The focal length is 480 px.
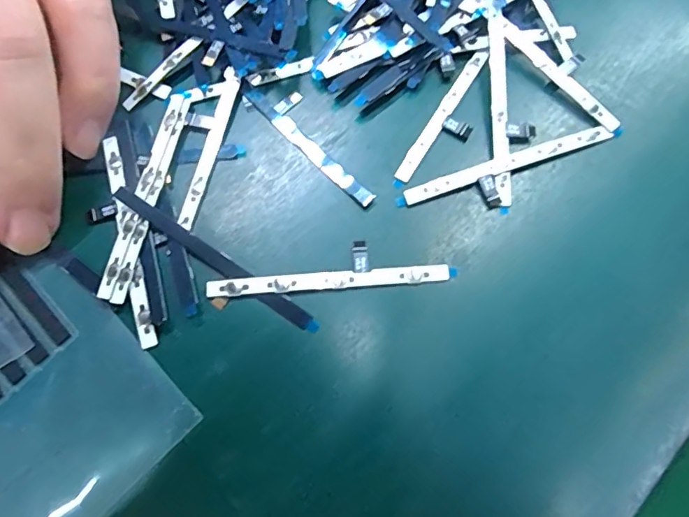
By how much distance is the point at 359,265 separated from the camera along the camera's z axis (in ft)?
0.391

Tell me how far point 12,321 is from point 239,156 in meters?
0.070

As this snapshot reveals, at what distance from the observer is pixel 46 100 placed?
0.366 feet

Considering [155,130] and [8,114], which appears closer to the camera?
[8,114]

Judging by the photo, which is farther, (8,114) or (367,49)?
(367,49)

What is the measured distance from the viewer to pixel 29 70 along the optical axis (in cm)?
10.7

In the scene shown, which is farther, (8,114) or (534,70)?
(534,70)

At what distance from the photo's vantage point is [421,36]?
13.2 cm

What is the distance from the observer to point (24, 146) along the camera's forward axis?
0.109 m

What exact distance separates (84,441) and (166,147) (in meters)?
0.076

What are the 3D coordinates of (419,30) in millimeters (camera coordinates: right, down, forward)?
(20, -62, 131)

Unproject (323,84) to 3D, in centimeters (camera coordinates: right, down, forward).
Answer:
(-0.6, -4.9, 13.6)

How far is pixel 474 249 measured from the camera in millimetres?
122

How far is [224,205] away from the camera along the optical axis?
12.7 centimetres

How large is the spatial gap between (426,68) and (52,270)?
0.374 ft

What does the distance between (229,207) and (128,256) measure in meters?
0.028

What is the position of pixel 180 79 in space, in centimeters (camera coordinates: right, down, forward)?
(-4.7, -5.1, 13.7)

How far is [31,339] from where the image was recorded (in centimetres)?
11.7

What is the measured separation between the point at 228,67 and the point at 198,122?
1.8 centimetres

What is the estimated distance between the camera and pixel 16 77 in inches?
4.17

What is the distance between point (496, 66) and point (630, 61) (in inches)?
1.61
